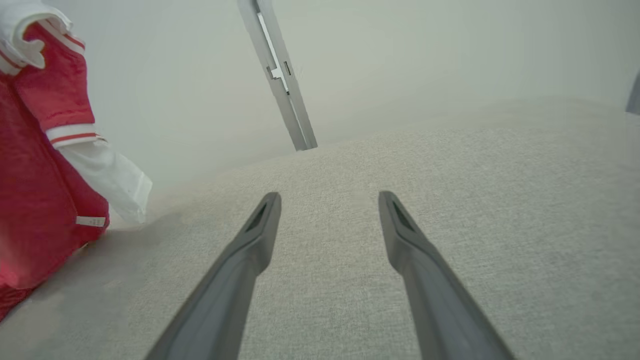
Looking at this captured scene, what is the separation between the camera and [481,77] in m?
0.656

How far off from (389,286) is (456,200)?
4.55 inches

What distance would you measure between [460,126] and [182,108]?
76.3 cm

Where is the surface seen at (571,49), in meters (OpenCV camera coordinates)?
(0.646, -0.336, 0.602)

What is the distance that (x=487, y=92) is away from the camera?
2.214ft

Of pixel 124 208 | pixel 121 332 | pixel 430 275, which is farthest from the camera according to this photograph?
pixel 124 208

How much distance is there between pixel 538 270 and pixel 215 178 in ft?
1.563

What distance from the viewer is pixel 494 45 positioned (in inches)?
24.15

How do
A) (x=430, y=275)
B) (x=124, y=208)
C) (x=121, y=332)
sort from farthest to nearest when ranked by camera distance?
(x=124, y=208)
(x=121, y=332)
(x=430, y=275)

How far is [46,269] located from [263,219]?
47.1cm

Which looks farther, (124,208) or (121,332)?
(124,208)

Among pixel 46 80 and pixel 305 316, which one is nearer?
pixel 305 316

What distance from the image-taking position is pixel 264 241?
0.085 metres

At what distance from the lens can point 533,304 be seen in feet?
0.517

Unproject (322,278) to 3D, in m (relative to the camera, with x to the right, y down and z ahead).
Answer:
(0.002, 0.087, 0.216)

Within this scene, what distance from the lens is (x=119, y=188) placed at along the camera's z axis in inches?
11.24

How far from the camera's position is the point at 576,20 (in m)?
0.568

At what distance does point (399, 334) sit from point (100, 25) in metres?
0.973

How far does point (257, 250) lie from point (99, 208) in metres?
0.425

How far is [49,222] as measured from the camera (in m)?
0.320

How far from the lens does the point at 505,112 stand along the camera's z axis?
1.229 feet

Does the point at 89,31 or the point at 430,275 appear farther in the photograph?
the point at 89,31

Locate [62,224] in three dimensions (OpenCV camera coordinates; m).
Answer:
(-0.367, 0.065, 0.336)
